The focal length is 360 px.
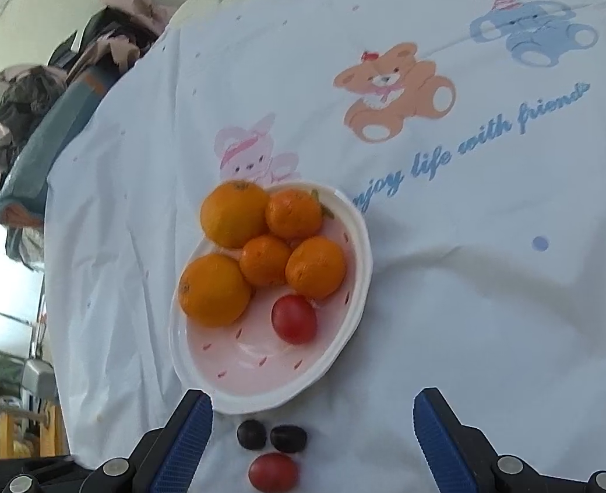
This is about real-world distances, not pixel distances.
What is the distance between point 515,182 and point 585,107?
0.09 meters

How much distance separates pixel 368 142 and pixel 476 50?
0.14 metres

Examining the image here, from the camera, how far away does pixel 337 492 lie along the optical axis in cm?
18.2

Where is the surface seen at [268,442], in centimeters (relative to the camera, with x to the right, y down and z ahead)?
(-2.5, 13.7, 22.7)

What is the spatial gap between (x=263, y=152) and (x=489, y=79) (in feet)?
0.77

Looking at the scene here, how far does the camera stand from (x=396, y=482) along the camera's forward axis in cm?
16.5

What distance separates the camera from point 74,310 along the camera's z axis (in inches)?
17.36

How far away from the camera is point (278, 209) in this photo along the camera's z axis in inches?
10.77

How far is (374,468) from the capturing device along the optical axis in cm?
17.7

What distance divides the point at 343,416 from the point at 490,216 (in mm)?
160

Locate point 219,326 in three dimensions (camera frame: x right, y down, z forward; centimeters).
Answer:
(-7.0, 6.6, 29.0)

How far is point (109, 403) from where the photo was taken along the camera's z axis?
0.31m

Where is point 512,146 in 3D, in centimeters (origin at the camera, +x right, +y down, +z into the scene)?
(14.6, -7.7, 21.8)

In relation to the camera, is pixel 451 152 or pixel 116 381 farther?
pixel 116 381

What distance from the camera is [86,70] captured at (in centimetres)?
73.6

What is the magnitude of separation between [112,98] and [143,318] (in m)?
0.55

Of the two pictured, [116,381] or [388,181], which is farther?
[116,381]

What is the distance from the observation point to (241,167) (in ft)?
1.25

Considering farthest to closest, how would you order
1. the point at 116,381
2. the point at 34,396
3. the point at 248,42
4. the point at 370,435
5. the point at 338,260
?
the point at 34,396 > the point at 248,42 > the point at 116,381 > the point at 338,260 > the point at 370,435

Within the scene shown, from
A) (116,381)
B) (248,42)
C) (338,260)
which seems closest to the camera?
(338,260)

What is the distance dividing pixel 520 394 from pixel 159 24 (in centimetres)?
142.2

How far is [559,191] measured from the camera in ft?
0.61

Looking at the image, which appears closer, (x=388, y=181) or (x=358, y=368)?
(x=358, y=368)
